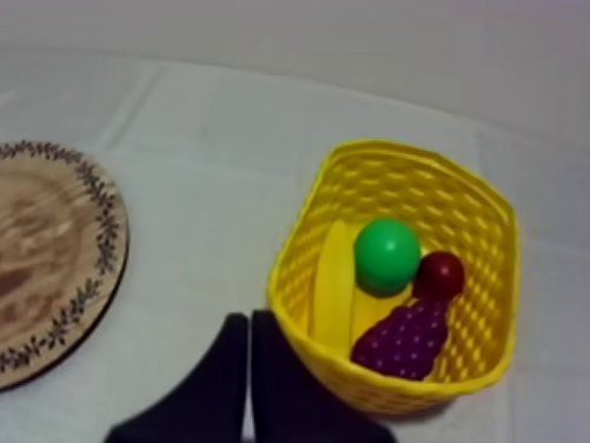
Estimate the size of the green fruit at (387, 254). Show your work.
Actual size ≈ 7.1 cm
Edges: (387, 218), (387, 297)
Size in the image = 297 − 218 = 79 px
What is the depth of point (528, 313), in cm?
40.5
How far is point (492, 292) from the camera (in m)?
0.339
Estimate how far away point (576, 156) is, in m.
0.566
